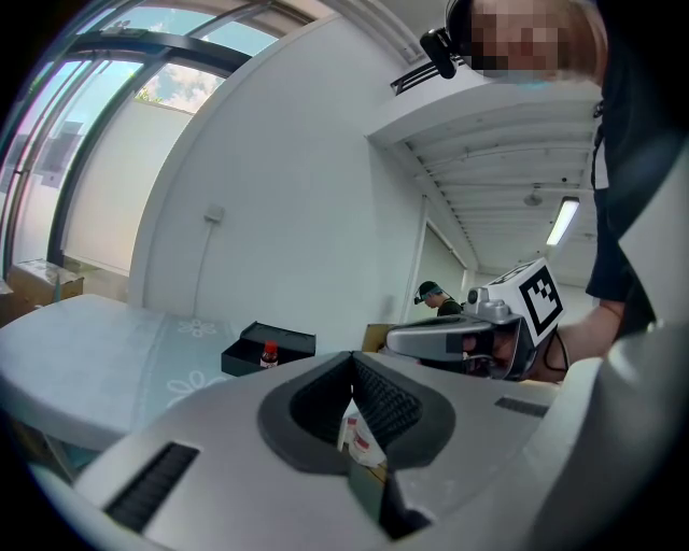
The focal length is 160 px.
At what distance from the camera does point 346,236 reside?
1235 millimetres

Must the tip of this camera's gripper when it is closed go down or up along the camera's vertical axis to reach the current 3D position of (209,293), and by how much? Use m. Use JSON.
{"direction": "down", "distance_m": 0.054}

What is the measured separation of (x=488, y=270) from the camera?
4.344 m

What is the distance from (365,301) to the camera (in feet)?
4.705

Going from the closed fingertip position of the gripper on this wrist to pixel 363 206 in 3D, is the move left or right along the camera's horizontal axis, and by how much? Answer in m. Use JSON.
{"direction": "right", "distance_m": 0.134}

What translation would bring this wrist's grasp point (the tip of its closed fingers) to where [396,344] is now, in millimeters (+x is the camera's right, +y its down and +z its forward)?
(41, 18, 39)

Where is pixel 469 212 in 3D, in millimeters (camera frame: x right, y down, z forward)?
(2088, -1027, 2274)

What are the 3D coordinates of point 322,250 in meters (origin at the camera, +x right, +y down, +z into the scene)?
(-0.168, -0.160, 1.119)

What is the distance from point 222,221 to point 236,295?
41.2 cm

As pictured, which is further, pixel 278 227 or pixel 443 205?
pixel 443 205

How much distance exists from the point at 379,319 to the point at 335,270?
0.748 meters

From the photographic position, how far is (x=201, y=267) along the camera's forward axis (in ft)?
2.224

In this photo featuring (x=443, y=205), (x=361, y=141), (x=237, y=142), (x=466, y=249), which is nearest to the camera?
(x=237, y=142)

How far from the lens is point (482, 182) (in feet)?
5.203

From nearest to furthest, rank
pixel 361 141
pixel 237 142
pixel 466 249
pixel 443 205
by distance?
pixel 237 142
pixel 361 141
pixel 443 205
pixel 466 249

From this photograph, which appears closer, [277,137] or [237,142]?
[237,142]

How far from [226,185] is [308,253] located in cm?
63.6

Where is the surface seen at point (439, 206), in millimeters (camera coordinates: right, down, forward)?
(1341, -966, 2059)

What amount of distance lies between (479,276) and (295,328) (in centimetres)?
594.0

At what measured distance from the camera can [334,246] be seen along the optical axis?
3.868 feet

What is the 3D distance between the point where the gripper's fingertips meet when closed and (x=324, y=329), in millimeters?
1159

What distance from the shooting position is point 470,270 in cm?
454.9

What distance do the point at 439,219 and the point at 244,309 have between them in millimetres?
2825

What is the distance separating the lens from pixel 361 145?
4.065 feet

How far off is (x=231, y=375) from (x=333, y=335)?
3.126 feet

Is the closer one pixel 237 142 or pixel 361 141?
pixel 237 142

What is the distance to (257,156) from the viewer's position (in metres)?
0.776
